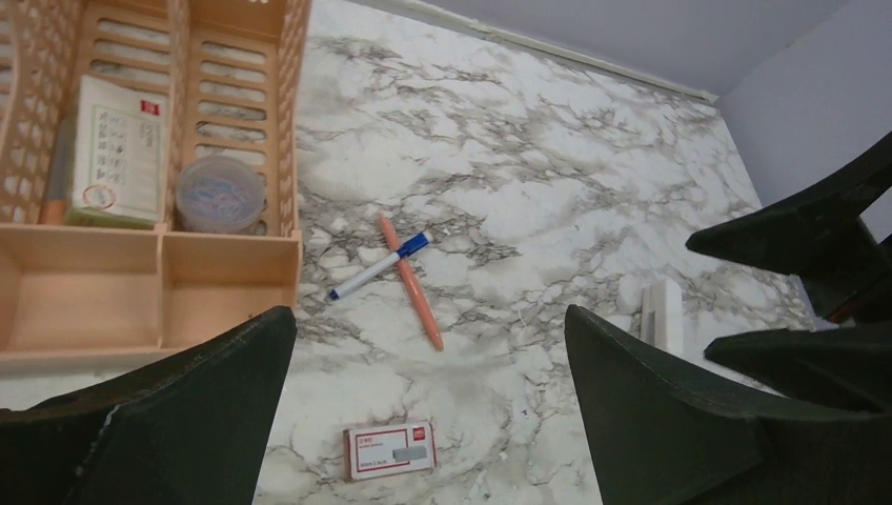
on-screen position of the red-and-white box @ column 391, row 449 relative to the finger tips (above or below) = Below.
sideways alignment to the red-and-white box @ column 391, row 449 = Left 1.5 inches.
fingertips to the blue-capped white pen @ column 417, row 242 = 11.1 inches.
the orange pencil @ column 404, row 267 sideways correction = Left 1.4 inches.
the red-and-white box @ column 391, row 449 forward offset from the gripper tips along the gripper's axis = 1.3 inches.
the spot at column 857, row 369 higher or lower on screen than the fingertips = Lower.
